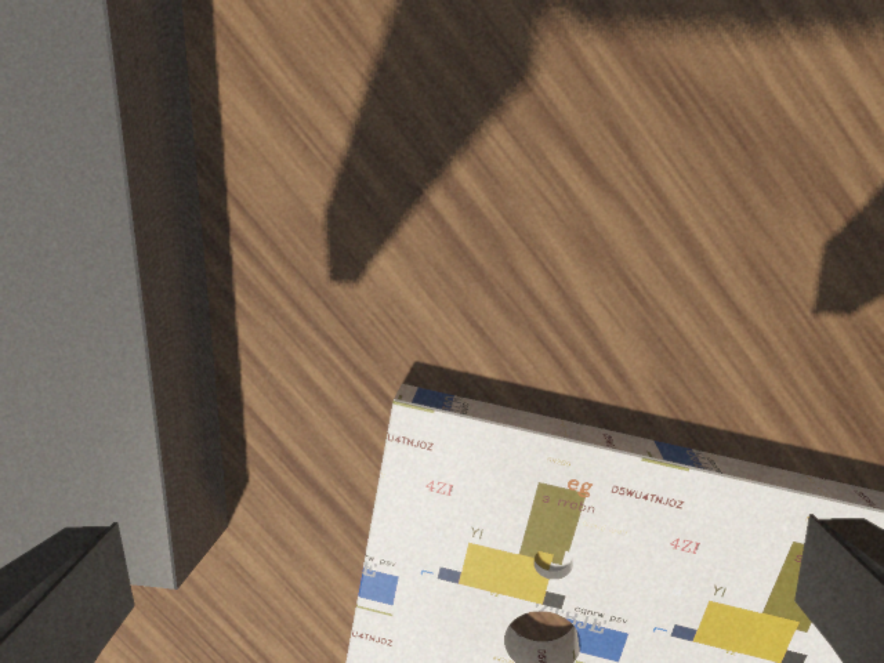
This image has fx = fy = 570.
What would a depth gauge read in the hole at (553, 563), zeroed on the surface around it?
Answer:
0.003 metres
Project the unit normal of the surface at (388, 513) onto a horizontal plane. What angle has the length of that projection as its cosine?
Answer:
90°
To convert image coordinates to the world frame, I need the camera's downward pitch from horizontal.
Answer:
73°
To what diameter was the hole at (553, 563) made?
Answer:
0.010 metres
